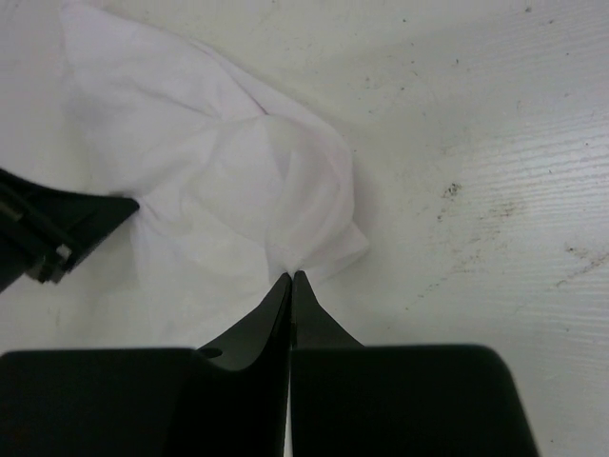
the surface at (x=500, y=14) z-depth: 217 millimeters
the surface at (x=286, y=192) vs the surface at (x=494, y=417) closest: the surface at (x=494, y=417)
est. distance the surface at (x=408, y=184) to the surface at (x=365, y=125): 52 millimeters
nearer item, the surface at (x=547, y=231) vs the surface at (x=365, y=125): the surface at (x=547, y=231)
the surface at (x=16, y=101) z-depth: 530 millimeters
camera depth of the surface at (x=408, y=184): 238 millimeters
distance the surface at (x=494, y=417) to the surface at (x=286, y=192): 225 millimeters
